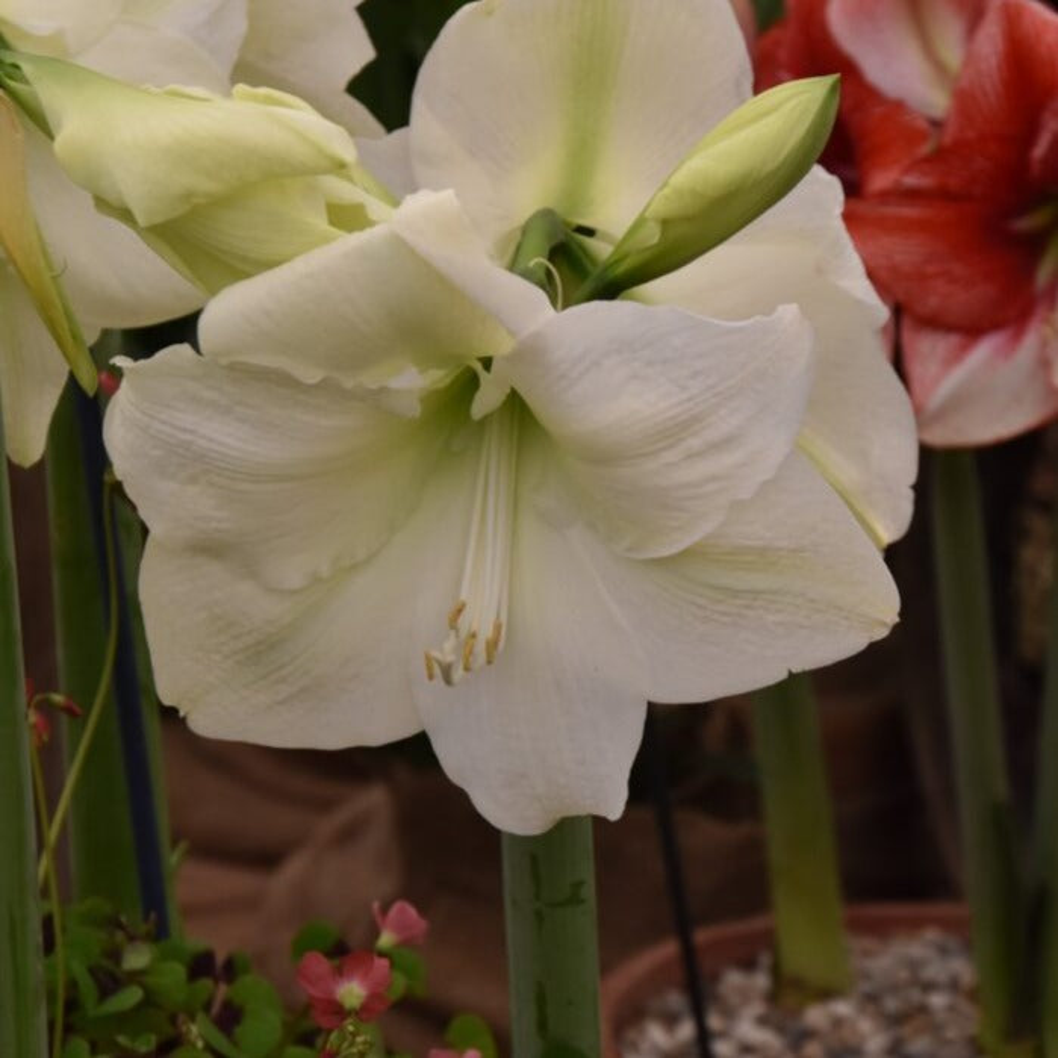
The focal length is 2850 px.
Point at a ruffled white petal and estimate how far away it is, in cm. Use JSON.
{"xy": [544, 686], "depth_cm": 69.3}
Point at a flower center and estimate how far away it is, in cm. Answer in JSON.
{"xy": [483, 556], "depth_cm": 70.0}
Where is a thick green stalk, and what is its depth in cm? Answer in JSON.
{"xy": [84, 672], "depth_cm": 86.1}
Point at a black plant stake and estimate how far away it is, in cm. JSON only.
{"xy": [124, 689], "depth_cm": 80.9}
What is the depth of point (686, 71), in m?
0.712
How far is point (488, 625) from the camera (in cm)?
68.8
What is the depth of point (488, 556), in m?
0.697
